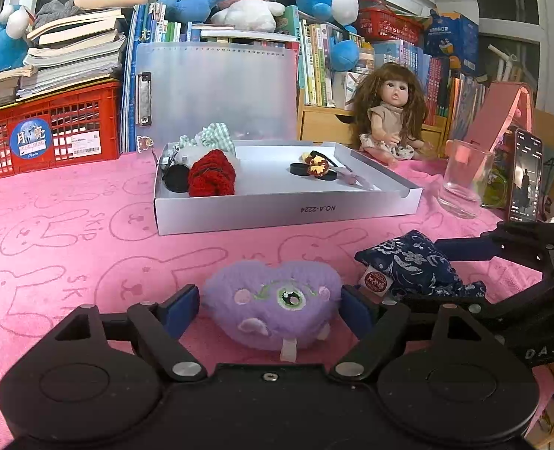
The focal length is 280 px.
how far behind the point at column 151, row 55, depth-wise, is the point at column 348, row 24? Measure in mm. 195 mm
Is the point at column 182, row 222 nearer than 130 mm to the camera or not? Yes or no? No
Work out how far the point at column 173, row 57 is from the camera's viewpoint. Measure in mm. 409 mm
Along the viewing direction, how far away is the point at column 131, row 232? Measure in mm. 227 mm
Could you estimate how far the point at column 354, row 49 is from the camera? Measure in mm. 532 mm
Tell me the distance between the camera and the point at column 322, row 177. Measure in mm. 387 mm
